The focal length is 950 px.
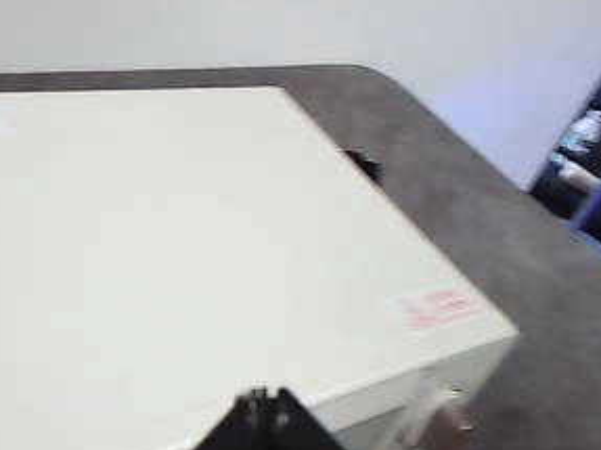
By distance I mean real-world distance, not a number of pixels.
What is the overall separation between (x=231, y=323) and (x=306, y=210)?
10.1 cm

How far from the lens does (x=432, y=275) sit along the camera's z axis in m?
0.451

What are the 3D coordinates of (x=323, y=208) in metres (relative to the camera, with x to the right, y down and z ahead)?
(0.011, -0.008, 0.458)

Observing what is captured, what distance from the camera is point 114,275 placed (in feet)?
1.180

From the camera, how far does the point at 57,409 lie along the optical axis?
299mm

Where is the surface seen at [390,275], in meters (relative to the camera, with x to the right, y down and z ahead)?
(0.041, 0.023, 0.437)

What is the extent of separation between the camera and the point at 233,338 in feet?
1.178

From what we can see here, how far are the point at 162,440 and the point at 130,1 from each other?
23.75 inches

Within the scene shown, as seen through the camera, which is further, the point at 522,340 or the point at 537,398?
the point at 522,340

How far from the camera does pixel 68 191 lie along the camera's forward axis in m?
0.388

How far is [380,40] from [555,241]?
319 mm

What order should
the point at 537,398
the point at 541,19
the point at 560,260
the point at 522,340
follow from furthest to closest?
the point at 541,19, the point at 560,260, the point at 522,340, the point at 537,398

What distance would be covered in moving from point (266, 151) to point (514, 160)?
1222 millimetres

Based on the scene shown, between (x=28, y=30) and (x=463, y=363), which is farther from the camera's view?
(x=28, y=30)

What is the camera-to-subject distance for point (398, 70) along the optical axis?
3.942 ft

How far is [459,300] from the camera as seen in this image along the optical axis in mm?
442

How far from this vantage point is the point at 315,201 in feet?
1.509

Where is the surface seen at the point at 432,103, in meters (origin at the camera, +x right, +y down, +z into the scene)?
(0.181, -0.167, 1.311)

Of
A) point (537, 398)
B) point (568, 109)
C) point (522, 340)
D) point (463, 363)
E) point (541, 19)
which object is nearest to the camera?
point (463, 363)

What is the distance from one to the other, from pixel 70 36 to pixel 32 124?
428 millimetres

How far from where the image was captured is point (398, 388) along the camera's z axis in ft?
1.312

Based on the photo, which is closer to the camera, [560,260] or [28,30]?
[28,30]

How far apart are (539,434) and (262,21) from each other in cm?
48.7
